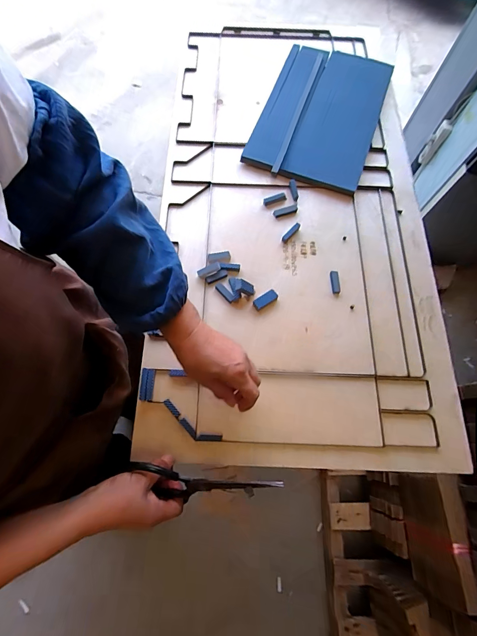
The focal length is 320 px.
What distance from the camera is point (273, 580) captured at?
1.06 meters

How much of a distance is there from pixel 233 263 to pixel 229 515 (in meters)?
0.99

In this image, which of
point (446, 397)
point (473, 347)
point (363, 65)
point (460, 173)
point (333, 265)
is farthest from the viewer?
point (473, 347)

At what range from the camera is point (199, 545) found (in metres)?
1.11

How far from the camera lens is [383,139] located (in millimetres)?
653

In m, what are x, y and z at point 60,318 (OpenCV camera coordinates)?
(-0.142, 0.000, 0.254)

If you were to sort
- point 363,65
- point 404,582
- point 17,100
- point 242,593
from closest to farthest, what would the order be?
point 17,100 → point 363,65 → point 404,582 → point 242,593

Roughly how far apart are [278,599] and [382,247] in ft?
3.67

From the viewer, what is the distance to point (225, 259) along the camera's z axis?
545 mm

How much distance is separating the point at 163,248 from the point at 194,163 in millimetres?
333

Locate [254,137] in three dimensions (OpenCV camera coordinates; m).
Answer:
(0.030, -0.356, 0.633)

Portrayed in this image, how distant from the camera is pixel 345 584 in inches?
38.65

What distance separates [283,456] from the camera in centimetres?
45.3

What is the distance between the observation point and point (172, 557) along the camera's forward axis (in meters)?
1.09

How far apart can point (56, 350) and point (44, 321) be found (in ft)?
0.10

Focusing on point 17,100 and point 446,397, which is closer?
point 17,100

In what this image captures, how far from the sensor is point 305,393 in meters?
0.48

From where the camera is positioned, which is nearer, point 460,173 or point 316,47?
point 316,47

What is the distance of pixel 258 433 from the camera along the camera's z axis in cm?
46.3

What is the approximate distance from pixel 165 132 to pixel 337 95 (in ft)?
4.40

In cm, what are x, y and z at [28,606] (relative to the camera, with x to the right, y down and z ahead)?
(-69.0, 94.6, 105.6)

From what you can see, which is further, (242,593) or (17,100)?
(242,593)

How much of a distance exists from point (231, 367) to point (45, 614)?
4.260ft
